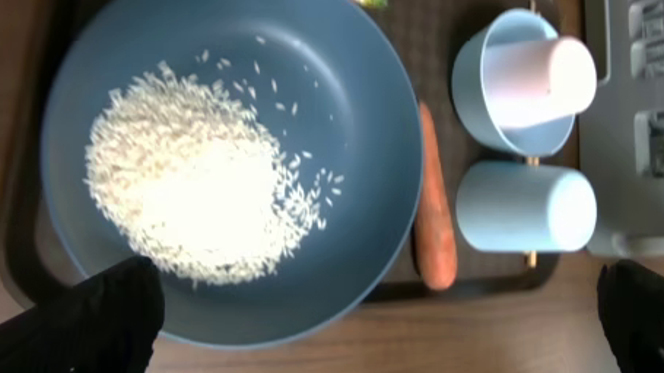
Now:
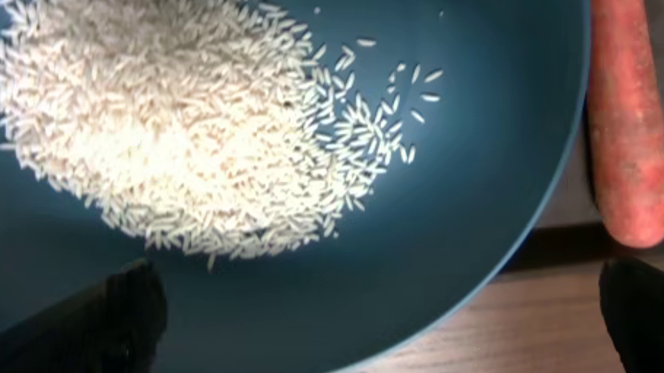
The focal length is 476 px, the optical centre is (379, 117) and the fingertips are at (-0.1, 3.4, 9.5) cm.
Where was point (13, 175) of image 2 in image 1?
[85, 202]
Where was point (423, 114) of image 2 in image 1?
[332, 200]
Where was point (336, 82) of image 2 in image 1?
[288, 173]
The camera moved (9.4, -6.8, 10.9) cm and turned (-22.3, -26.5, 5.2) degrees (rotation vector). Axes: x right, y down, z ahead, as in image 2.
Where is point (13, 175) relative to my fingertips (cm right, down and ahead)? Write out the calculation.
Match in image 1: (85, 202)
Lens distortion: small
Without the rotation = (85, 202) rotated by (22.3, 26.5, -5.2) degrees = (337, 26)
Disparity in x = 337 - 13 = 324 px
Pixels from centre = 337 - 379 = -42 px
Depth = (focal length × move right - pixels from centre × move ahead) / disparity = (476 × 9.4 - (-42) × 10.9) / 324 = (4474.4 - (-457.8)) / 324 = 4932.2 / 324 = 15.2 cm
Right of the camera = (x - centre x) × depth / focal length = (13 - 379) × 15.2 / 476 = -11.7 cm
Down from the camera = (y - centre y) × depth / focal length = (175 - 117) × 15.2 / 476 = 1.9 cm
Offset = (right, down, depth) - fingertips = (-11.7, 1.9, 15.2) - (-0.1, 3.4, 9.5) = (-11.6, -1.5, 5.7) cm
Would the fingertips close on that exact spot? no
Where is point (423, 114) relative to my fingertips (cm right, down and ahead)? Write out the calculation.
Match in image 1: (332, 200)
Lens distortion: small
Without the rotation = (332, 200) rotated by (22.3, 26.5, -5.2) degrees = (563, 2)
Disparity in x = 563 - 423 = 140 px
Pixels from centre = 563 - 379 = 184 px
Depth = (focal length × move right - pixels from centre × move ahead) / disparity = (476 × 9.4 - 184 × 10.9) / 140 = (4474.4 - 2005.6) / 140 = 2468.8 / 140 = 17.6 cm
Right of the camera = (x - centre x) × depth / focal length = (423 - 379) × 17.6 / 476 = 1.6 cm
Down from the camera = (y - centre y) × depth / focal length = (114 - 117) × 17.6 / 476 = -0.1 cm
Offset = (right, down, depth) - fingertips = (1.6, -0.1, 17.6) - (-0.1, 3.4, 9.5) = (1.7, -3.5, 8.1) cm
Would the fingertips close on that exact spot? no
